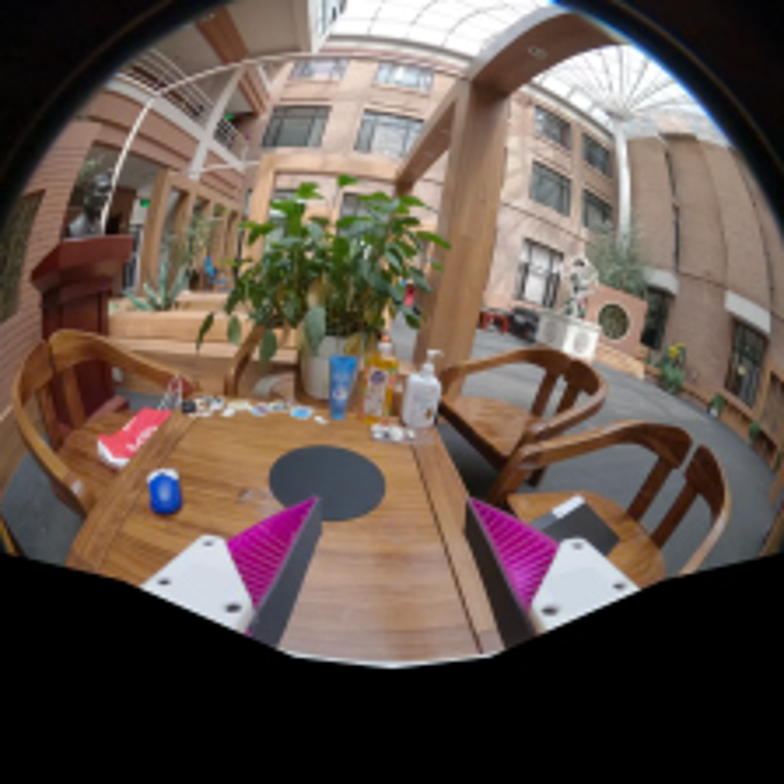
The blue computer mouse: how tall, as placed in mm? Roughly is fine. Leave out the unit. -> 42
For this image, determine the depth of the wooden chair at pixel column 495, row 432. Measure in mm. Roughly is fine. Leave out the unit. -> 1196
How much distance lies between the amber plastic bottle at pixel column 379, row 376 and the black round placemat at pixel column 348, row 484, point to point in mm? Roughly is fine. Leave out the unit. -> 279
